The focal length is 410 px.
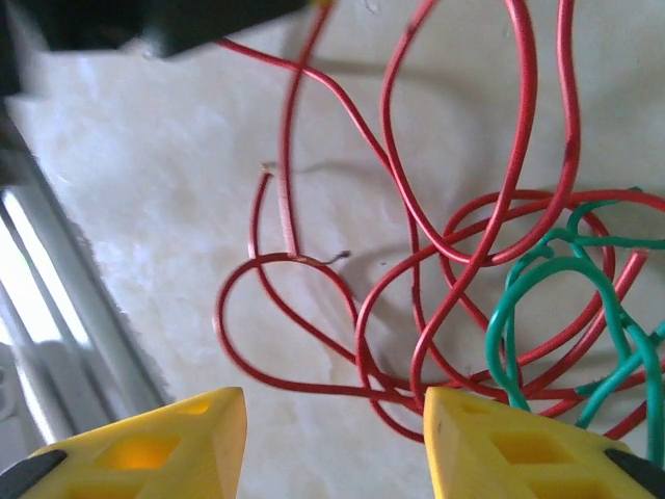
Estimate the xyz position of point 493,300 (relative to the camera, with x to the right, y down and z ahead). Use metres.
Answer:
(0.054, 0.016, 0.139)

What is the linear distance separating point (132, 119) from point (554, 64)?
6.90 inches

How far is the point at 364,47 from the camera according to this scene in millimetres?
149

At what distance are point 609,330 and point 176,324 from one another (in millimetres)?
170

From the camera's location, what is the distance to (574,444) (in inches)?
2.58

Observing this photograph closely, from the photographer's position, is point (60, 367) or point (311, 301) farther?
point (60, 367)

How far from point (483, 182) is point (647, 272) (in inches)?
2.19

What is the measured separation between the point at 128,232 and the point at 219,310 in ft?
0.218

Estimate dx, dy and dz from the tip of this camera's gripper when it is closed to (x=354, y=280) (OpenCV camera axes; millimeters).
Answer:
(8, -25, 63)

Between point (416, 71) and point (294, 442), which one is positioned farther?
point (294, 442)

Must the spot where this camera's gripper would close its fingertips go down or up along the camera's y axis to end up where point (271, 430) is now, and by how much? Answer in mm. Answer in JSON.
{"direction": "down", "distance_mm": 40}

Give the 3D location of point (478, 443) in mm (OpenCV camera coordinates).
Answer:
(24, 31, 66)

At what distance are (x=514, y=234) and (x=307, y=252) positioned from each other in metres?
0.076

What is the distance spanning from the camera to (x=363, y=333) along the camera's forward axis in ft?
0.482

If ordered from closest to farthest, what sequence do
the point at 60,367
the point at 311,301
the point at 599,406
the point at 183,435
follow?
the point at 183,435, the point at 599,406, the point at 311,301, the point at 60,367

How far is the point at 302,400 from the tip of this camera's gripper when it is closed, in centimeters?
7.8

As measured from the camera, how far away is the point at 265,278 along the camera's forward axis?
0.162m

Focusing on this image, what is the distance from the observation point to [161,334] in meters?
0.191

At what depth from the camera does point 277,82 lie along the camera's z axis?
0.162 metres

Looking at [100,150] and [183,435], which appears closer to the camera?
[183,435]

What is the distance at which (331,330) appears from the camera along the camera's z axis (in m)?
0.160

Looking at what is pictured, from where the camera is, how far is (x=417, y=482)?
15.2 cm

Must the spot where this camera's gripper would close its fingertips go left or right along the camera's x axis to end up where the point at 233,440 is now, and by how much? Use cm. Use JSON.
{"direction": "left", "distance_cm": 2.1}

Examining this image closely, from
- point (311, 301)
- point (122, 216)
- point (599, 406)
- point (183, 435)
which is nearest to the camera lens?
point (183, 435)

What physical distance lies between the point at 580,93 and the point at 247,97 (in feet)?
0.395

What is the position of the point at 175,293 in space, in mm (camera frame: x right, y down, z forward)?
(-72, 18, 187)

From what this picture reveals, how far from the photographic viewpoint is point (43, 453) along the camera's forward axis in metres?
0.063
